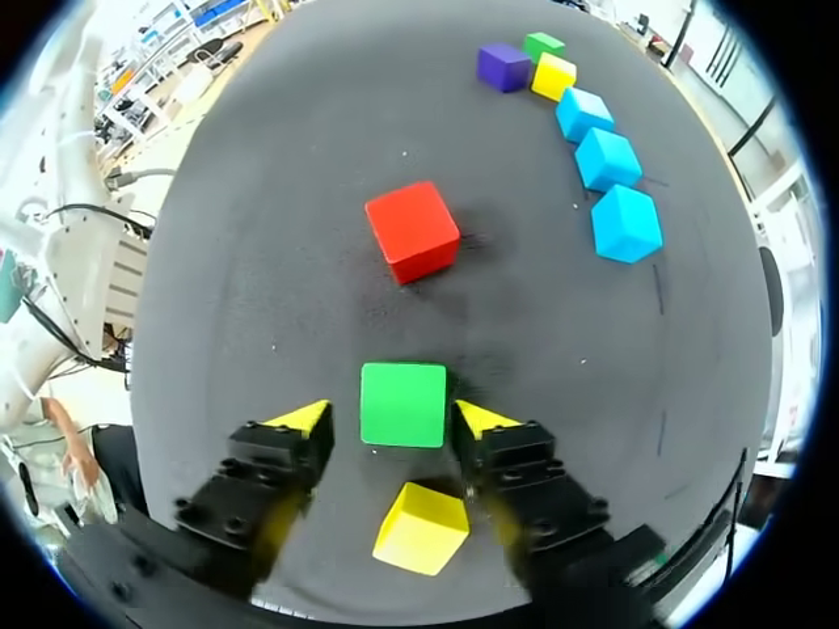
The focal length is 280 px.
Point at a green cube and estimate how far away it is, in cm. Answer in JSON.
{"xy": [404, 405], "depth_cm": 9.0}
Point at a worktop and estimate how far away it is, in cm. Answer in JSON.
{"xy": [262, 197], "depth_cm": 15.1}
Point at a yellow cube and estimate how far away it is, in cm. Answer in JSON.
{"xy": [421, 527], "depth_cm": 7.9}
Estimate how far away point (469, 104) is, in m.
0.151
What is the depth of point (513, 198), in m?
0.133
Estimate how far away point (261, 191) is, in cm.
15.2
